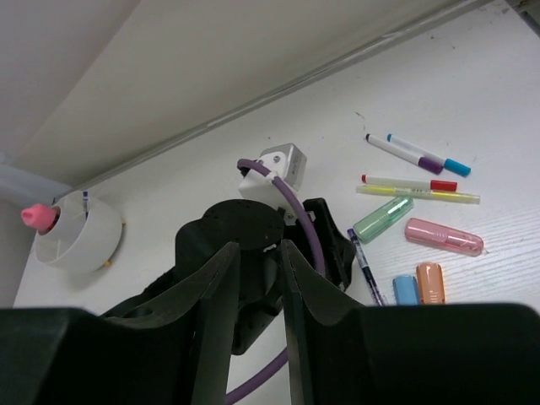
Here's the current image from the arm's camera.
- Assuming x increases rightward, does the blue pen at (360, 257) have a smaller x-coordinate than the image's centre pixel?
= no
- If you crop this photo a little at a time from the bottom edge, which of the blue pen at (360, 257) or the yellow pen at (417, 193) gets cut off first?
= the blue pen
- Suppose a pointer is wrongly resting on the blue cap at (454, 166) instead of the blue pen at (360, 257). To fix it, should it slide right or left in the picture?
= left
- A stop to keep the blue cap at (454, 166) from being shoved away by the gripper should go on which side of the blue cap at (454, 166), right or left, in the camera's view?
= right
